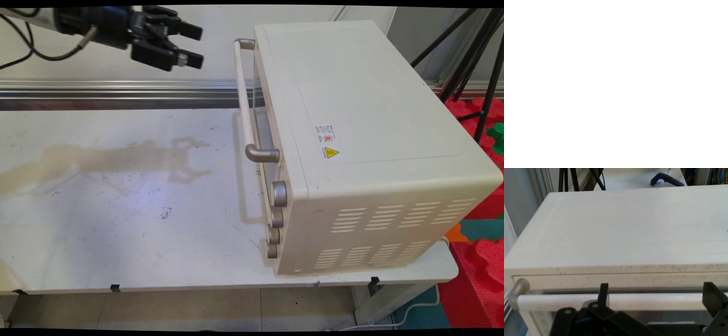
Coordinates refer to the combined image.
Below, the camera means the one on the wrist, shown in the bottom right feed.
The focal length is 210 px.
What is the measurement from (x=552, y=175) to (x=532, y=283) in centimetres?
100.9

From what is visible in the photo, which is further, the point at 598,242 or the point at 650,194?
the point at 650,194

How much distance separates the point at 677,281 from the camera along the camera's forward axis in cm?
33.3

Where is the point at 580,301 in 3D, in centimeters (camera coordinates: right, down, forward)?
(-5.0, 6.9, 29.6)

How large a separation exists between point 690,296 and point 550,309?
0.646 feet

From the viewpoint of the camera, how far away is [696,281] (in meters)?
0.332

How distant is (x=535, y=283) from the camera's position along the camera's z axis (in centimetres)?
34.6

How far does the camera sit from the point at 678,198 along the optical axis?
0.492m

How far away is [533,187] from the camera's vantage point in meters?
1.109

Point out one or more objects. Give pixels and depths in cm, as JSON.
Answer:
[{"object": "handle bar", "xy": [651, 301], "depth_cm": 29.0}]

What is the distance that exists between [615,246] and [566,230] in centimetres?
11.0

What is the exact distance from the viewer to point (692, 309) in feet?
0.962

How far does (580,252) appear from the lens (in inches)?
13.87

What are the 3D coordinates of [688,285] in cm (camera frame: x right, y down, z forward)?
(11.4, 5.3, 33.7)

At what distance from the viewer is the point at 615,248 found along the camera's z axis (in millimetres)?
354

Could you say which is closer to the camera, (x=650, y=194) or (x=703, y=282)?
(x=703, y=282)

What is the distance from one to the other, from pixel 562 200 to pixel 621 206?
15.0cm

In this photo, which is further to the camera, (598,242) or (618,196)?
(618,196)
